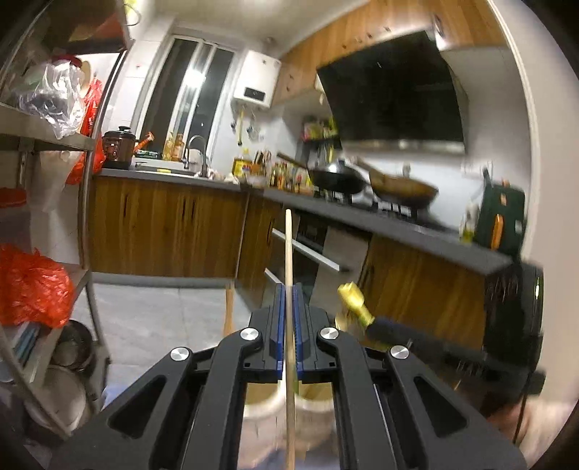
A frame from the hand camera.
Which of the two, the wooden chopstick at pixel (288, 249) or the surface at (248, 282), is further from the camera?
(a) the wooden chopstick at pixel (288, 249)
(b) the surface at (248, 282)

b

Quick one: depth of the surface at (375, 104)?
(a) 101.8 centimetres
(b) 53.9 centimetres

a

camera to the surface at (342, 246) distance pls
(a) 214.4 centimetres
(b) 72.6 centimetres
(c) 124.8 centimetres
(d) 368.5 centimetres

b

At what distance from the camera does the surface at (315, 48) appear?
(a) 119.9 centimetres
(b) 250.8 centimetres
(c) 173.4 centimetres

a

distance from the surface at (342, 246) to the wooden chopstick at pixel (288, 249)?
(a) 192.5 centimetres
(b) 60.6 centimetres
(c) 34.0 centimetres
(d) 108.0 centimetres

b

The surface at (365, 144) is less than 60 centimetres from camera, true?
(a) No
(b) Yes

a

